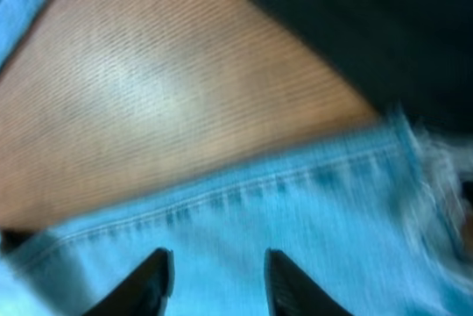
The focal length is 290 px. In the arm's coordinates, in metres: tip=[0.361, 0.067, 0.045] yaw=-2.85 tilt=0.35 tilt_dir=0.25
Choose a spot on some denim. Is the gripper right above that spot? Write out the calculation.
Denim: at (312, 202)
Going straight down, the gripper lands at: (257, 184)
Error right in the picture ≈ 0.028 m
Error up in the picture ≈ -0.004 m
Picture right, in the arm's axes = (cos(yaw), sin(yaw)) = (cos(-2.85), sin(-2.85)) = (-0.958, -0.287)
Picture up, in the arm's axes = (-sin(yaw), cos(yaw)) = (0.287, -0.958)
Move = error right · picture right + error up · picture up = 0.028 · (-0.958, -0.287) + (-0.004) · (0.287, -0.958) = (-0.028, -0.004) m
New position = tip + move = (0.361, 0.067) + (-0.028, -0.004) = (0.333, 0.063) m
Length of the move = √((-0.028)² + (-0.004)²) = 0.028 m
Lined up (within 0.02 m)? 0.028 ≥ 0.02, so no
